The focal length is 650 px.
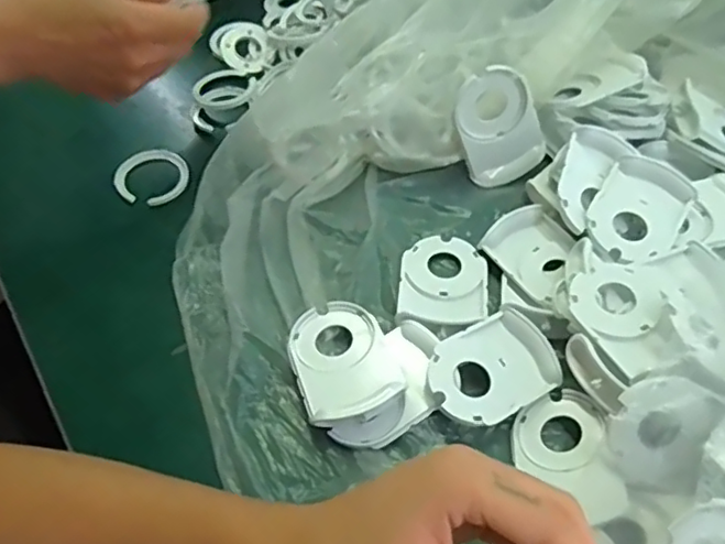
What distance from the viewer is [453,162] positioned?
0.491 metres

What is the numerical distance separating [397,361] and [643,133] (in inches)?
10.38

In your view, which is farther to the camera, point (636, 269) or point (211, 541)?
point (636, 269)

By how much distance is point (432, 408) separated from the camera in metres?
0.372

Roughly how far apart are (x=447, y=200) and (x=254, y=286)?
157 millimetres

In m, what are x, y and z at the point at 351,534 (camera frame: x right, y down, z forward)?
(-0.004, 0.100, 0.239)

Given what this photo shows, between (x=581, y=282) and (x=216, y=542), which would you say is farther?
(x=581, y=282)

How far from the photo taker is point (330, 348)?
1.326 feet

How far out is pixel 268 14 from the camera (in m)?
0.609

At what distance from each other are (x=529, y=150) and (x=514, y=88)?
50 millimetres

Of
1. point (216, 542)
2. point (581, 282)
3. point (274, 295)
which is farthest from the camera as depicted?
point (274, 295)

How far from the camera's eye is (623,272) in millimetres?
393

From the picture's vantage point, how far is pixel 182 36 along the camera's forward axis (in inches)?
18.01

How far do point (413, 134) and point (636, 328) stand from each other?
22.6 centimetres

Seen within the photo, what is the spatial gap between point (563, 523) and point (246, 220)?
292mm

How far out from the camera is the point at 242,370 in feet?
1.293

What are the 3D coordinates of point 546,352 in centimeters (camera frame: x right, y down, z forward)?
(11.2, 4.9, 38.6)

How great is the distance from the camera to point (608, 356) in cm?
35.4

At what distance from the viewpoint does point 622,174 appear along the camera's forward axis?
44.8 cm

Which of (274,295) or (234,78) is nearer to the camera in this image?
(274,295)

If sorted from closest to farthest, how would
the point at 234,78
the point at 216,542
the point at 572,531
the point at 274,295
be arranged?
1. the point at 572,531
2. the point at 216,542
3. the point at 274,295
4. the point at 234,78

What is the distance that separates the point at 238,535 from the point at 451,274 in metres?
0.235

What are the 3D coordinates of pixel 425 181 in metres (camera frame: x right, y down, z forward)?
(0.048, -0.067, 0.492)
